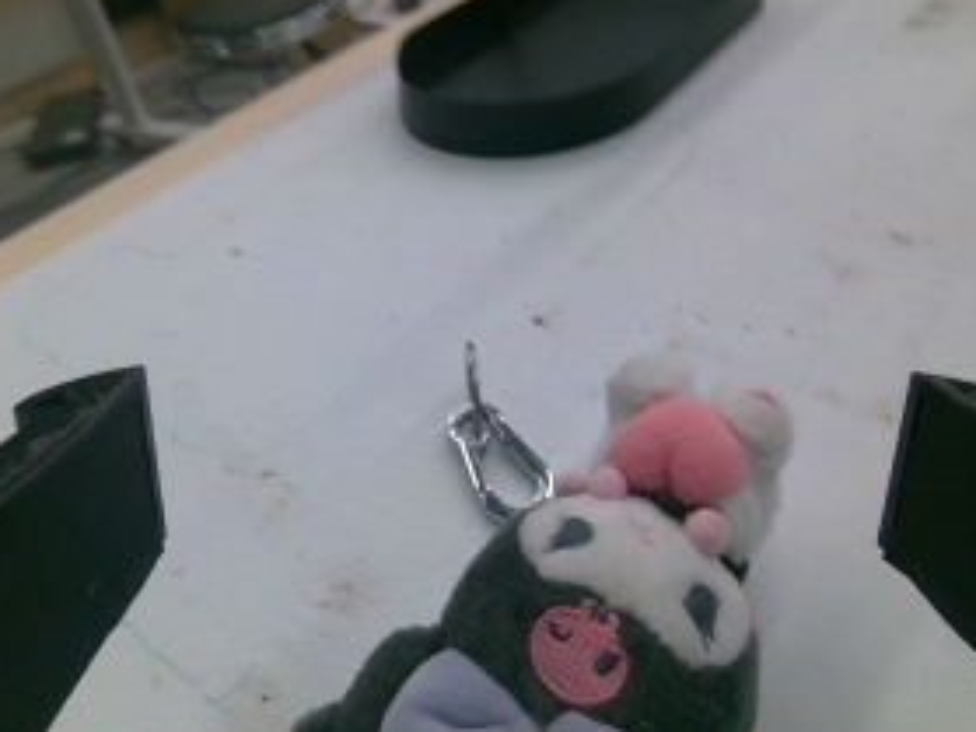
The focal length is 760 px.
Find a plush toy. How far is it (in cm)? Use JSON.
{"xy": [582, 674], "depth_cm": 14.1}
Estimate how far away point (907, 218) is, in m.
0.303
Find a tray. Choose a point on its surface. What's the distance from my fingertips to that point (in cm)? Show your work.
Where the fingertips would meet: at (510, 407), depth ≈ 11.4 cm
Tray: at (554, 57), depth ≈ 46.9 cm
Ahead = object depth − fingertip depth = 46.9 − 11.4 = 35.5 cm
Right of the fingertips ≈ 5.8 cm
Down from the fingertips ≈ -19.2 cm
Total distance = √(ahead² + right² + down²) = √(35.5² + 5.8² + (-19.2)²) = 40.8 cm
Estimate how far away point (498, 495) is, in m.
0.232
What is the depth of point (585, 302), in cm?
29.3
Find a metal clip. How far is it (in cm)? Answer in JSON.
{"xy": [477, 425], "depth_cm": 25.1}
